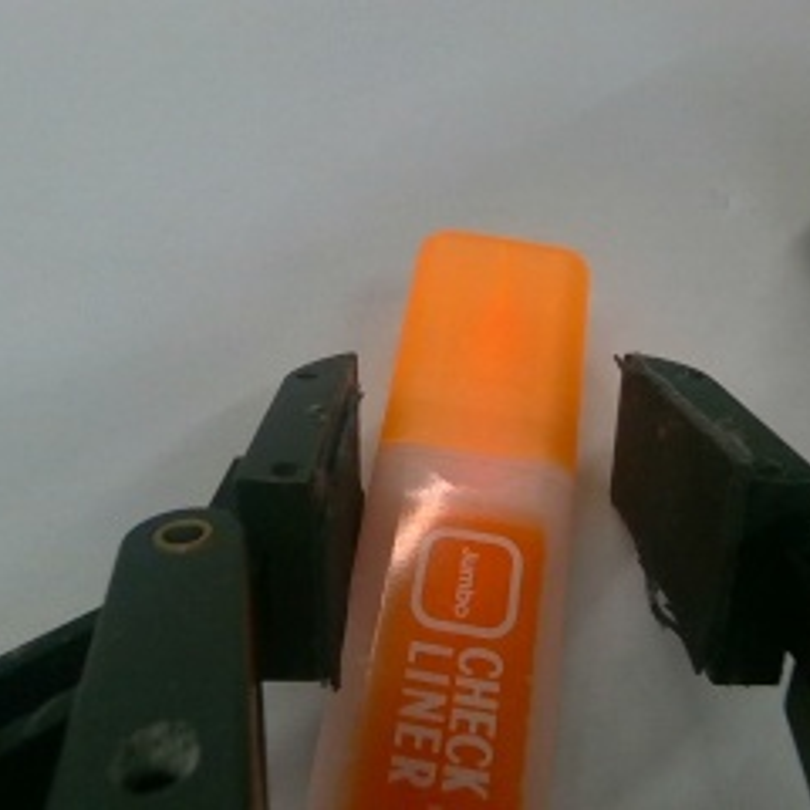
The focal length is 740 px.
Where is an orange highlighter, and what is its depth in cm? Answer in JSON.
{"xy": [437, 730], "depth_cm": 7.7}
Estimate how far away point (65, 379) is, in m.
0.119
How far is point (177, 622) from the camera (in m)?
0.058
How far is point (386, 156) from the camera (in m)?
0.143
